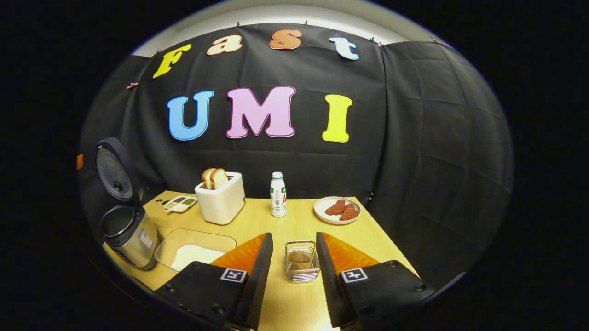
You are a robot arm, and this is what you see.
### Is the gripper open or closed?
It is open

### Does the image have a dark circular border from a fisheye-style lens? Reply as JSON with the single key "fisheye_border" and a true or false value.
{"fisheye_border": true}

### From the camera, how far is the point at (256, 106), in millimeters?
676

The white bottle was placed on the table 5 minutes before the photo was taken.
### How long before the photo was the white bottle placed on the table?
5 minutes

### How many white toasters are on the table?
There is one white toaster on the table.

